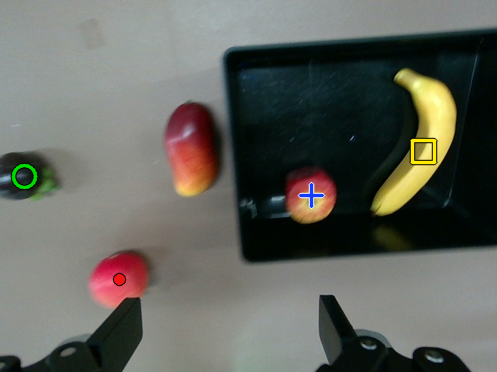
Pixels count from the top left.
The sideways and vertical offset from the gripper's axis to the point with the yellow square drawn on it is 22.8 cm to the right and 9.1 cm up.
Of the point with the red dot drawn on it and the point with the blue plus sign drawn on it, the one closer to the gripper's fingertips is the point with the blue plus sign drawn on it.
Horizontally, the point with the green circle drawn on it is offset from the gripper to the left.
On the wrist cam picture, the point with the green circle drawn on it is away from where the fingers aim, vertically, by 6.0 cm up.
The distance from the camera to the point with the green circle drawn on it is 38.0 cm.
